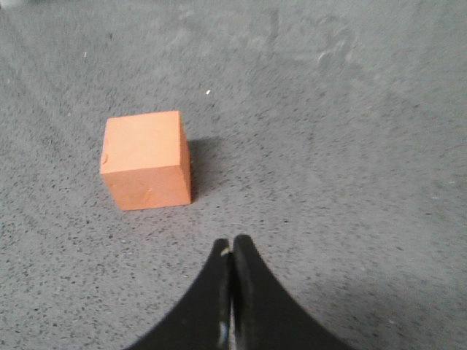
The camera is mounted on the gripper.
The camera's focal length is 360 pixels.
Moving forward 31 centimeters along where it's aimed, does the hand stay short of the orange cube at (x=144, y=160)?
no
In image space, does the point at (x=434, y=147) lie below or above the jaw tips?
above
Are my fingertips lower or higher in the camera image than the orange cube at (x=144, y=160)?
lower
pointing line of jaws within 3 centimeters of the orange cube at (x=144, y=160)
no
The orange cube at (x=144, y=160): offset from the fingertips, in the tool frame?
7.1 centimeters left, 2.2 centimeters down and 16.5 centimeters forward
